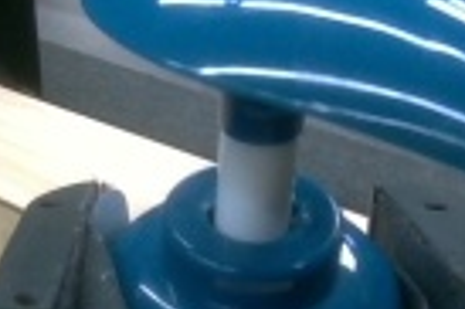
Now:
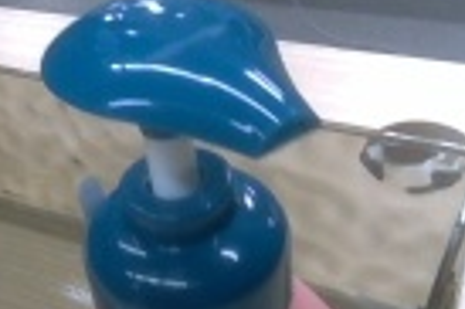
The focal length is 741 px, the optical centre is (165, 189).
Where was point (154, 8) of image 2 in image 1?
moved
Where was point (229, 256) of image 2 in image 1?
moved
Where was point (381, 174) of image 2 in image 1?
out of view
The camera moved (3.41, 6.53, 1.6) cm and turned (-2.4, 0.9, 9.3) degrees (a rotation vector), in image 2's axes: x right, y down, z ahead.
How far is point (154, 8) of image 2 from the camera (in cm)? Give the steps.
Same point in image 1: it moved, so can't triangulate
Estimated depth ≈ 10.6 cm
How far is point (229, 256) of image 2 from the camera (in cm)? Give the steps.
Same point in image 1: it moved, so can't triangulate
Estimated depth ≈ 12.3 cm
